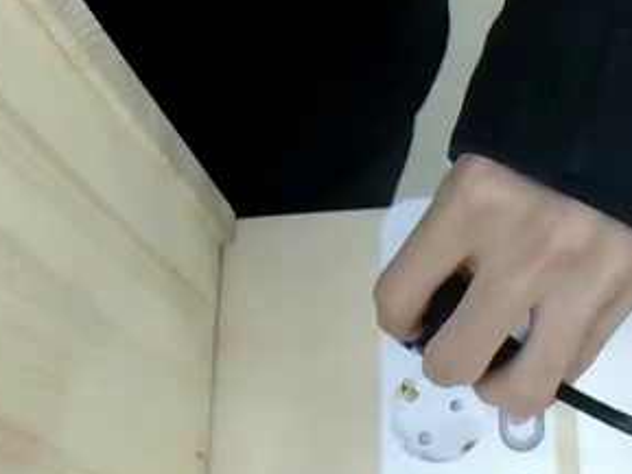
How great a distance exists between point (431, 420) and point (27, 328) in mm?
158

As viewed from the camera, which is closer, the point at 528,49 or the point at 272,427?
the point at 528,49

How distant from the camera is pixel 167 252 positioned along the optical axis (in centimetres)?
32.4

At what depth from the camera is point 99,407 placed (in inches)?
9.94

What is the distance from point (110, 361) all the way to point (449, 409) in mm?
129

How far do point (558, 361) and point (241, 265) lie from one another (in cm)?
19.1

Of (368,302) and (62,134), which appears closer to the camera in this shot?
(62,134)

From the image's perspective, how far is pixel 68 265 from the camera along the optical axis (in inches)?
9.57

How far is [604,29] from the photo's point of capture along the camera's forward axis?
0.215m

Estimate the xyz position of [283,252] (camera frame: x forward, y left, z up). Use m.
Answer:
(0.385, 0.016, -0.007)

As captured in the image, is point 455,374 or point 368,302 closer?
point 455,374

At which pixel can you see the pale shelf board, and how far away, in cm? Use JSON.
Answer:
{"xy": [302, 459], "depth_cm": 34.1}

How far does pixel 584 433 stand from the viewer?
31.2 centimetres

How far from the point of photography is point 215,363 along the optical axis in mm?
367

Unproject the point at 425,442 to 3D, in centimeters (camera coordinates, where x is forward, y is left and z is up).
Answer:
(29.3, -4.1, -7.8)

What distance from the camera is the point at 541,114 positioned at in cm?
22.1

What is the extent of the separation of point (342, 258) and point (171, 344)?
0.323 feet

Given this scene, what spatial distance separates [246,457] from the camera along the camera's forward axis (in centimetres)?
34.6
